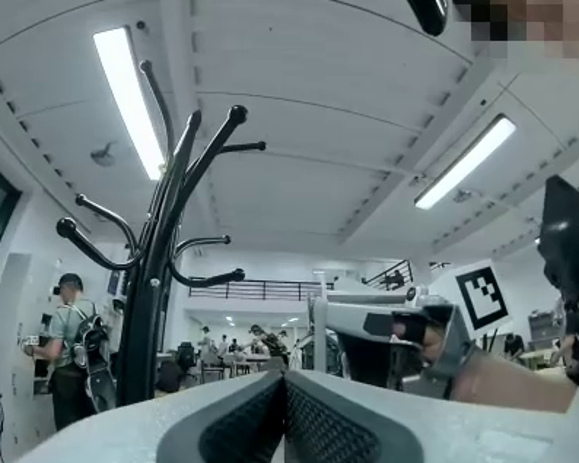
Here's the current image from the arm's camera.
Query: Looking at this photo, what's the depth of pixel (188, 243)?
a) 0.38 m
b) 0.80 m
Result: a)
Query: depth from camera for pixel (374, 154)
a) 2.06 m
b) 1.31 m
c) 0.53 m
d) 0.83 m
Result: a)
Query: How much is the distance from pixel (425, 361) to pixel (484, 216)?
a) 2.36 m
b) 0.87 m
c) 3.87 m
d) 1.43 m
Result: c)
